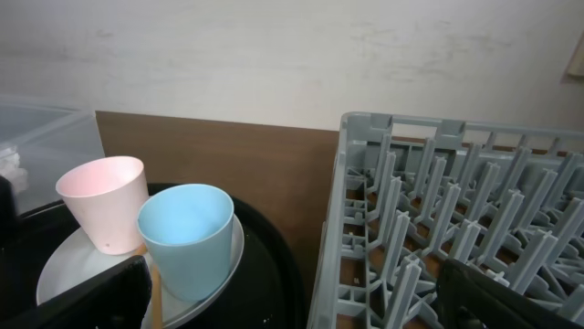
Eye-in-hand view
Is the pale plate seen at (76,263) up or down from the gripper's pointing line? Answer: Down
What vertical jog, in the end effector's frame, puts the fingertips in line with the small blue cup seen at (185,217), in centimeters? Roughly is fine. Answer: 9 cm down
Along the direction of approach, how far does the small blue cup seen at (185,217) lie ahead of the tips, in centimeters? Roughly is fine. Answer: 16 cm
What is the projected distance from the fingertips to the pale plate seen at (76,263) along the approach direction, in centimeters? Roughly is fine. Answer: 15 cm
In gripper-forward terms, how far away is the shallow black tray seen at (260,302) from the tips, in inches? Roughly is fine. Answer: 5 in
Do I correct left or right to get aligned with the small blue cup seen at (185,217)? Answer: Left
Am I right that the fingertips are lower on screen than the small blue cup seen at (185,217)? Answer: Yes
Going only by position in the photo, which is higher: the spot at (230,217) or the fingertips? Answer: The spot at (230,217)
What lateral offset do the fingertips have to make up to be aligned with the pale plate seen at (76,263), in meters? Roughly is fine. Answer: 0.22 m left
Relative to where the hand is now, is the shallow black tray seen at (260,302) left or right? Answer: Left
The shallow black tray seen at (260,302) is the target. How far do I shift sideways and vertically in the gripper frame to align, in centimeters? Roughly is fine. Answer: 3 cm left, 15 cm down
